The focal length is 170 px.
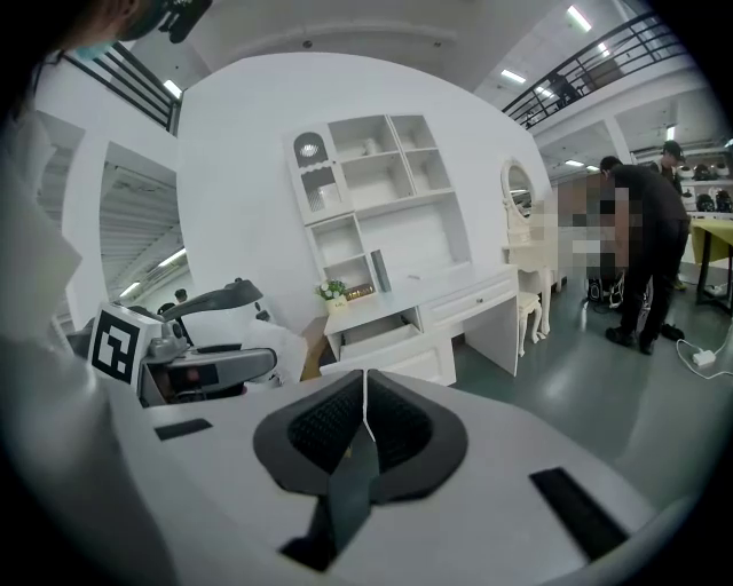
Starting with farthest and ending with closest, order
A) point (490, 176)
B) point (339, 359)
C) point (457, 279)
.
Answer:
1. point (490, 176)
2. point (457, 279)
3. point (339, 359)

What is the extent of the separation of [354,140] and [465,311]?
4.512 feet

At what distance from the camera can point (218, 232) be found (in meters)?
1.069

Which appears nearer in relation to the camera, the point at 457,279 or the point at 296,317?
the point at 457,279

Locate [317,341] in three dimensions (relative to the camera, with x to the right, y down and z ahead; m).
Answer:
(-0.246, 0.258, 0.811)

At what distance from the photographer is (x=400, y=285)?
106.8cm

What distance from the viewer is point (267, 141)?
3.270 ft

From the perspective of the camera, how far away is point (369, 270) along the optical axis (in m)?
1.020

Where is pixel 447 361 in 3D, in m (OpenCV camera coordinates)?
(0.244, 0.223, 0.486)

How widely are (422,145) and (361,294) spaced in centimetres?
120.5

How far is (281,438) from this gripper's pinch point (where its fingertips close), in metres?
0.070

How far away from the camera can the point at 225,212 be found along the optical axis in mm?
1052

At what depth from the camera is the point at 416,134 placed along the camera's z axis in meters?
1.049

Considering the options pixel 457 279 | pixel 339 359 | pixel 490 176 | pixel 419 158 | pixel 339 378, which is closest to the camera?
pixel 339 378

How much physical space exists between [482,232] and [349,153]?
1.292 m

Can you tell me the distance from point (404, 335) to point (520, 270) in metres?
1.531

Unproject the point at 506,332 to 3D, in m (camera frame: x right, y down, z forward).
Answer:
(0.883, 0.278, 0.916)

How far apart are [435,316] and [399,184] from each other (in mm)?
943

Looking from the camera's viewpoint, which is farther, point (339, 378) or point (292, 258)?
point (292, 258)

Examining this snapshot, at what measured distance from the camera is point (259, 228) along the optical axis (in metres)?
1.111

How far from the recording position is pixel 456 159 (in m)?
1.210

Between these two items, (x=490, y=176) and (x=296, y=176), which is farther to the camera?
(x=490, y=176)

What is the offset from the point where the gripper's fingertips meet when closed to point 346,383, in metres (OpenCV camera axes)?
(-0.005, 0.001, -0.016)

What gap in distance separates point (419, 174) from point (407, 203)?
0.379 m

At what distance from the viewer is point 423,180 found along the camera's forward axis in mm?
1201

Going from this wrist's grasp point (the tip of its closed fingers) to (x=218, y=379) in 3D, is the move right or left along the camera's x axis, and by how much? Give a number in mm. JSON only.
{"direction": "left", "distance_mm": 126}

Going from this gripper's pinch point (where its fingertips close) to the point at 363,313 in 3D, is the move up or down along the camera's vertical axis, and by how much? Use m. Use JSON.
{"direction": "down", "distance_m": 0.054}
